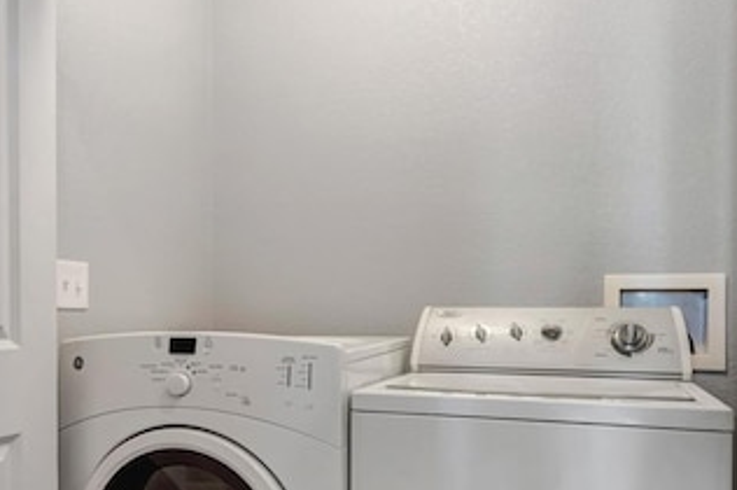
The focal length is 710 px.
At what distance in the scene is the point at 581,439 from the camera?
1235 millimetres

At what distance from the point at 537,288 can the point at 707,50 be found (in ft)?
2.49

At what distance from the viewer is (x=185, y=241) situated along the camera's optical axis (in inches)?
90.5

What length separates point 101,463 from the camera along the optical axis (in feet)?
4.84

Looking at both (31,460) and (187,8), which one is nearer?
(31,460)

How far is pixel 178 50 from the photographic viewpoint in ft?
7.68

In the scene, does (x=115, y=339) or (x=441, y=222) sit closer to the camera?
(x=115, y=339)

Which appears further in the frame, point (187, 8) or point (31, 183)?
point (187, 8)

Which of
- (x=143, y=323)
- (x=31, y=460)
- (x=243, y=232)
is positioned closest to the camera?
(x=31, y=460)

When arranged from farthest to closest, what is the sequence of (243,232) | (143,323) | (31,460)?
1. (243,232)
2. (143,323)
3. (31,460)

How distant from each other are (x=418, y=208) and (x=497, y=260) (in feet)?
0.96

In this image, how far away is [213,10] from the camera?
99.4 inches

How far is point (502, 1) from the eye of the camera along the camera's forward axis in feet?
7.18

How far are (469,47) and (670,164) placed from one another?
0.67 meters

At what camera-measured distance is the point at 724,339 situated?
1.87 m

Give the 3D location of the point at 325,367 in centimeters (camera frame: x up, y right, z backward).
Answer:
(-25, -9, -139)

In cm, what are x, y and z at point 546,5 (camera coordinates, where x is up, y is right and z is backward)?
(68, 51, -214)

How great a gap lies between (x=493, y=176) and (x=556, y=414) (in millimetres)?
1029

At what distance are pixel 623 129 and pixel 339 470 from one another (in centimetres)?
127

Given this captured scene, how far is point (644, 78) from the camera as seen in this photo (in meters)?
2.03

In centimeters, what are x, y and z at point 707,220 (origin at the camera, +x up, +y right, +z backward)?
(6, 89, -194)

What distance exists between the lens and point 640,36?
80.4 inches

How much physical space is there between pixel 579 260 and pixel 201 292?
3.98ft
